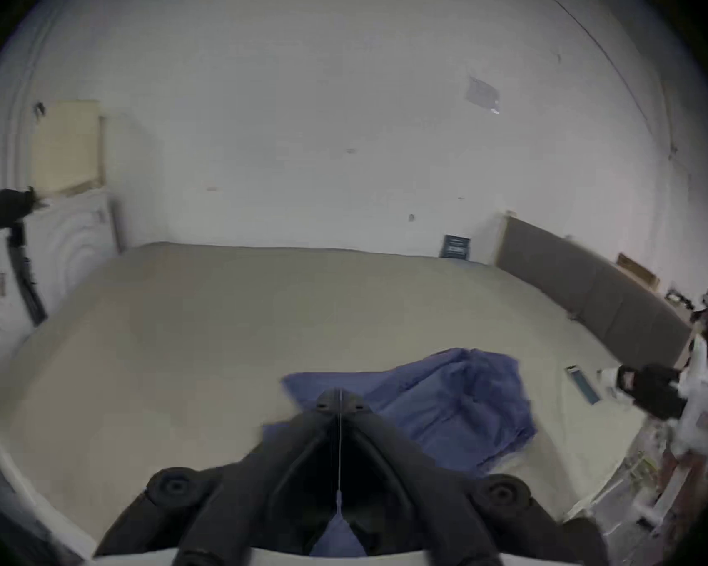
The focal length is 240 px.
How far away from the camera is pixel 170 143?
768 mm

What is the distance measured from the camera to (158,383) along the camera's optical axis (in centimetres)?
29.7

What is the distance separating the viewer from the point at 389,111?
2.973ft

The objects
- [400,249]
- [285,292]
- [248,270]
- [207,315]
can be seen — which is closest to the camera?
[207,315]

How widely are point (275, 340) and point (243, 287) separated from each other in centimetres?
26.3

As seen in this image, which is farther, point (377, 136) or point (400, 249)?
point (400, 249)

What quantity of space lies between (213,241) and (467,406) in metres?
1.204

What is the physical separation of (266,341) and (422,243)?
3.318ft

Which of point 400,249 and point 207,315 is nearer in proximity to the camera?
point 207,315

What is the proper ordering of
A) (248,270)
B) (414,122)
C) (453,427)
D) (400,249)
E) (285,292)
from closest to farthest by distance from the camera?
(453,427), (285,292), (248,270), (414,122), (400,249)

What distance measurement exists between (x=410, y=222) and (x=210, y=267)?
0.943 metres

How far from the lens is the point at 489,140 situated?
102.1cm

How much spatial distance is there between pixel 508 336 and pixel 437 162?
0.886 m

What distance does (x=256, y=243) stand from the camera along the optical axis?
1.080m

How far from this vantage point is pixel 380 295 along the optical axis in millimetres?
726

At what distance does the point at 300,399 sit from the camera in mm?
344

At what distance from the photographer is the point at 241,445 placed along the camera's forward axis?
0.254 metres

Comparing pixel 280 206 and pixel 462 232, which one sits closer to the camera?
pixel 280 206

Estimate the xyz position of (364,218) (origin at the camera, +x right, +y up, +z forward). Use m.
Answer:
(0.053, 0.315, 1.123)

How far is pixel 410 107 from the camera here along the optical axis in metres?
0.906

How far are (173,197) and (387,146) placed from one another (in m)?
1.060

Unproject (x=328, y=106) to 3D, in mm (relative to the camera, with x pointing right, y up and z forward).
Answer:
(-102, 786, 858)

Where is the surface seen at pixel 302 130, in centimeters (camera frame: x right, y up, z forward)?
(-21.6, 67.9, 89.1)
